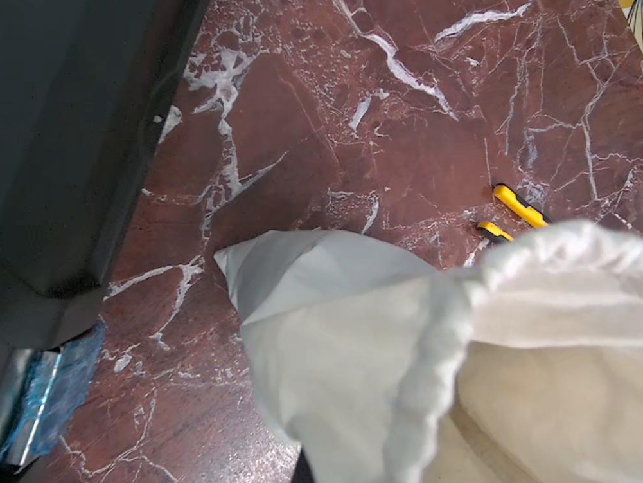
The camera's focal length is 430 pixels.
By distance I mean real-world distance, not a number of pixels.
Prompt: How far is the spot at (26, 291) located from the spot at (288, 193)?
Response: 9 inches

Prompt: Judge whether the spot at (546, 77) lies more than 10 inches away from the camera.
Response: Yes

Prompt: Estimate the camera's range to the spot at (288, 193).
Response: 14 inches

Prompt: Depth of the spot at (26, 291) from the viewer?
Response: 6 inches

